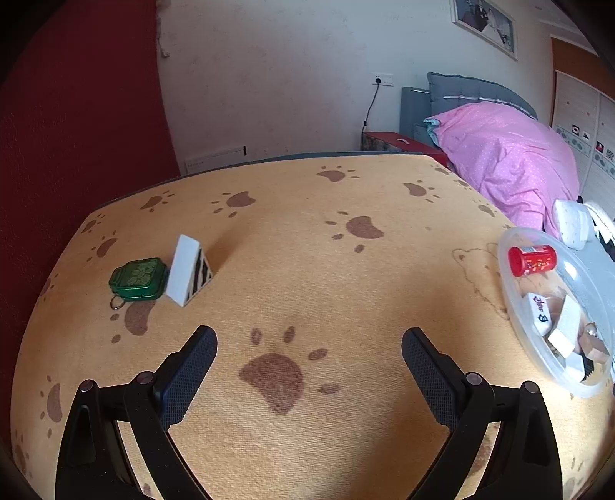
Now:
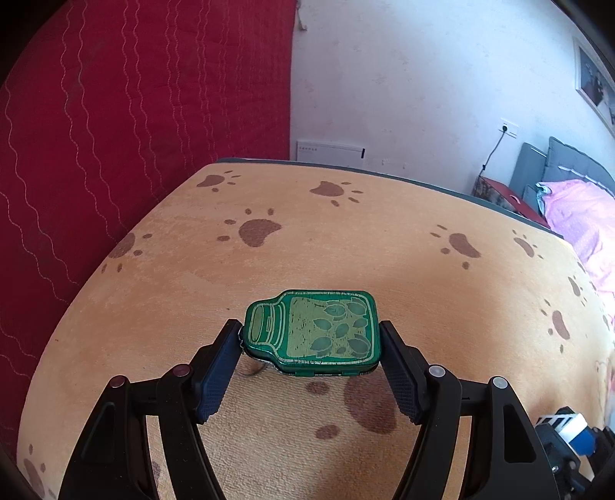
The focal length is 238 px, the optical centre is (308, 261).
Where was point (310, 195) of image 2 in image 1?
[140, 212]
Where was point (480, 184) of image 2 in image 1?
[365, 139]
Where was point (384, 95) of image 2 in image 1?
[250, 91]
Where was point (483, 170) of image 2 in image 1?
[365, 125]
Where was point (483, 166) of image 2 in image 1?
[364, 122]
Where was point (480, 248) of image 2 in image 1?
[261, 195]
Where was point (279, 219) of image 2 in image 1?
[118, 236]
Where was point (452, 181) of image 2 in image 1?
[338, 146]
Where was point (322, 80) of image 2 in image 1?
[192, 98]
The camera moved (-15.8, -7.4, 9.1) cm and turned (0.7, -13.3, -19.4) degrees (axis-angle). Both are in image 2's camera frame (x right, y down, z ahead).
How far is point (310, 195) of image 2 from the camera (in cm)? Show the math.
Match in image 1: (140, 212)
Lens distortion: too large to triangulate
Estimated depth ≈ 27.2 cm
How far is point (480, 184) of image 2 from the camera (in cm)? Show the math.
Match in image 1: (365, 139)
Lens distortion: too large to triangulate
Estimated depth ≈ 109.8 cm
